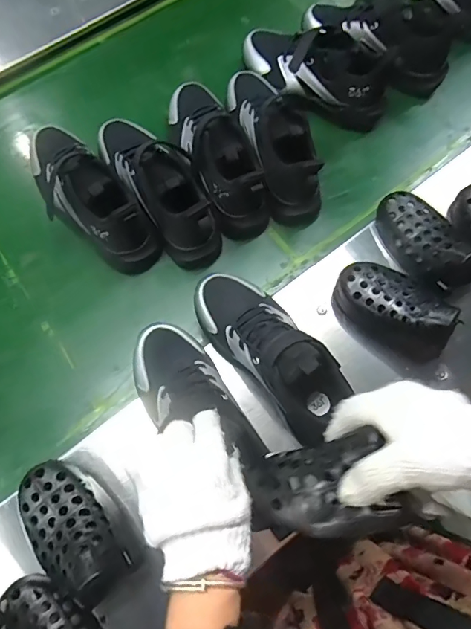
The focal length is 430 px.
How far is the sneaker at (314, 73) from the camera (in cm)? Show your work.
Edge pixels: (248, 33), (383, 112)
Actual span parallel to the image plane: about 24.6 cm
Span in pixels = sqrt((383 - 248)^2 + (112 - 33)^2) = 156 px
Distance = focal length * actual span / span in pixels = 430 * 24.6 / 156 = 67.8 cm
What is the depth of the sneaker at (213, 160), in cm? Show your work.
Edge pixels: (181, 84), (261, 233)
Actual span parallel to the image plane: about 24.7 cm
Span in pixels = sqrt((261 - 181)^2 + (233 - 84)^2) = 169 px
Distance = focal length * actual span / span in pixels = 430 * 24.7 / 169 = 62.8 cm
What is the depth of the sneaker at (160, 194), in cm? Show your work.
Edge pixels: (113, 119), (212, 263)
Actual span parallel to the image plane: about 24.7 cm
Span in pixels = sqrt((212 - 113)^2 + (263 - 119)^2) = 175 px
Distance = focal length * actual span / span in pixels = 430 * 24.7 / 175 = 60.7 cm
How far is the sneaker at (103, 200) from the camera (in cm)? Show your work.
Edge pixels: (30, 143), (158, 260)
Actual span parallel to the image plane: about 24.1 cm
Span in pixels = sqrt((158 - 30)^2 + (260 - 143)^2) = 173 px
Distance = focal length * actual span / span in pixels = 430 * 24.1 / 173 = 59.9 cm
